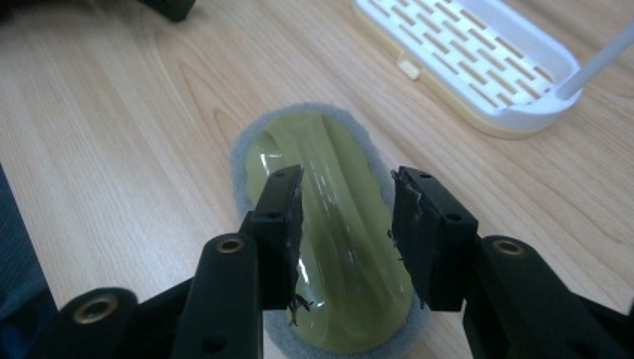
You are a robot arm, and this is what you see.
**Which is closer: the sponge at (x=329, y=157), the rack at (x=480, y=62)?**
The sponge.

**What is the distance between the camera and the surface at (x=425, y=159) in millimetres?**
About 196 mm.

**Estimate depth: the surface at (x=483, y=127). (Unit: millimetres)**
About 198 mm.

